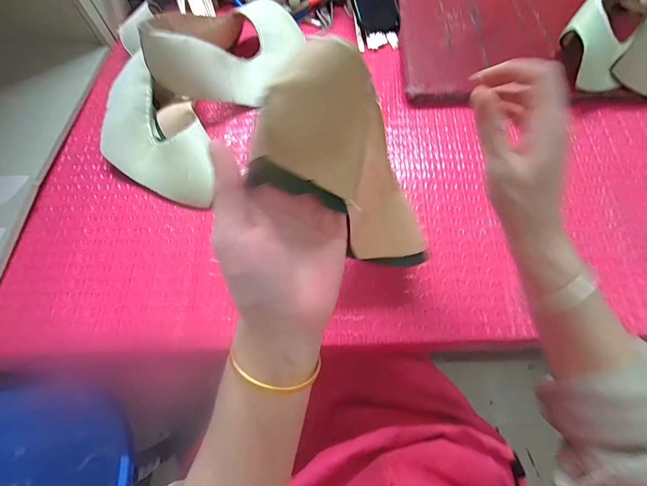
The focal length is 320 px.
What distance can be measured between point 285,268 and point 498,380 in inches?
42.29

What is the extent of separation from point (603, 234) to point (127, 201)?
595mm

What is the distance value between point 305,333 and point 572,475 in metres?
0.268

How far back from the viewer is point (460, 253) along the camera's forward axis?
385 mm

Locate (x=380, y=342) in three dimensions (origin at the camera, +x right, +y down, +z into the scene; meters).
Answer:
(0.061, 0.107, 0.347)

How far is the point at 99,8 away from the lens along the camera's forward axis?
1.626 ft

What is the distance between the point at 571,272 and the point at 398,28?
48.4 cm

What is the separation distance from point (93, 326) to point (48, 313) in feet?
0.180

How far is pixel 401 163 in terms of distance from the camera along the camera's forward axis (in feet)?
1.441

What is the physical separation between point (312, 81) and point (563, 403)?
31.2 cm

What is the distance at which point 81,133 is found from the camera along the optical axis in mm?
464

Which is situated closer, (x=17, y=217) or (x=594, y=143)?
(x=17, y=217)

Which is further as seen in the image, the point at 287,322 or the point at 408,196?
the point at 408,196

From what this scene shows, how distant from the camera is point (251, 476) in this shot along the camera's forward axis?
183mm

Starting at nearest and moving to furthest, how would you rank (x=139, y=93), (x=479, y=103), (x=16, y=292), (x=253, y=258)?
(x=253, y=258)
(x=479, y=103)
(x=16, y=292)
(x=139, y=93)

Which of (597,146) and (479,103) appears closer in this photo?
(479,103)

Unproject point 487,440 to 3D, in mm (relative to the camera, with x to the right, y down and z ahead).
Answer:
(209, 252, 411)

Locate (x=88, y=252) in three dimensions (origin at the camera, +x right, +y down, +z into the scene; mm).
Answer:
(-287, 11, 393)

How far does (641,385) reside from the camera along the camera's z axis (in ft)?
0.762

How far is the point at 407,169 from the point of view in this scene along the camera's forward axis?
1.427ft

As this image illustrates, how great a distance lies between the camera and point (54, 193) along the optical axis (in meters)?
0.420

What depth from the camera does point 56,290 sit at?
1.215ft

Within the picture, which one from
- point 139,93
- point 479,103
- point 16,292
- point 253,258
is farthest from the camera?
point 139,93
